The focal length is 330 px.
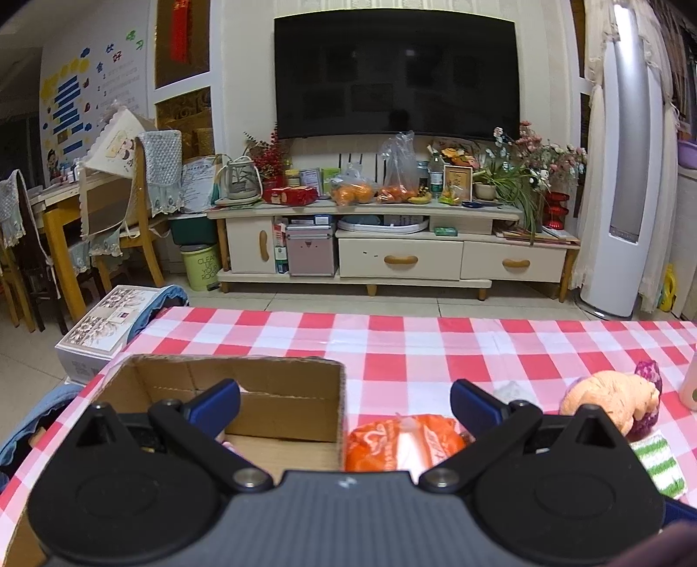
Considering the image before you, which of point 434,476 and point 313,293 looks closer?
point 434,476

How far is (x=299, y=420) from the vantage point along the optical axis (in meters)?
0.273

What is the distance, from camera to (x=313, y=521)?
0.047 metres

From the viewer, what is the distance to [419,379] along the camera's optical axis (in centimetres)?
36.7

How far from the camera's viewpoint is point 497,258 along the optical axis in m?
1.255

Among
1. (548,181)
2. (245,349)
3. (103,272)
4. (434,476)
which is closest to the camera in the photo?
(434,476)

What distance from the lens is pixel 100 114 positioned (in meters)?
1.373

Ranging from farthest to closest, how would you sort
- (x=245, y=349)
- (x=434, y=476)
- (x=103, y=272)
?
1. (x=103, y=272)
2. (x=245, y=349)
3. (x=434, y=476)

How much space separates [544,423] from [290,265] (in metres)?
1.343

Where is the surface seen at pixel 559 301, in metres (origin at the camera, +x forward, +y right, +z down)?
(1.303, 1.003, -0.029)

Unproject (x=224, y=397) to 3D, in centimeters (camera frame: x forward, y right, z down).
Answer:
(12.0, -4.8, 3.6)

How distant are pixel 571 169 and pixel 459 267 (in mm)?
722

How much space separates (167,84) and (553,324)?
2.007 meters

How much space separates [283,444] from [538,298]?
4.651ft

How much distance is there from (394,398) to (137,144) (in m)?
1.429

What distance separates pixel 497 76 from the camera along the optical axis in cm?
107.8

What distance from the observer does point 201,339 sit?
1.476ft

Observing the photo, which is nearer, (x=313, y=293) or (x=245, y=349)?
(x=245, y=349)

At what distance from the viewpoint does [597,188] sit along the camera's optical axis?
3.333ft

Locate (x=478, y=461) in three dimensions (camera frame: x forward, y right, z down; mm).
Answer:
(64, 30, 35)

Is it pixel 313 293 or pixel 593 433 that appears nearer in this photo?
pixel 593 433

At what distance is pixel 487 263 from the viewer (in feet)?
4.158

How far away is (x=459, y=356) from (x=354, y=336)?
145mm
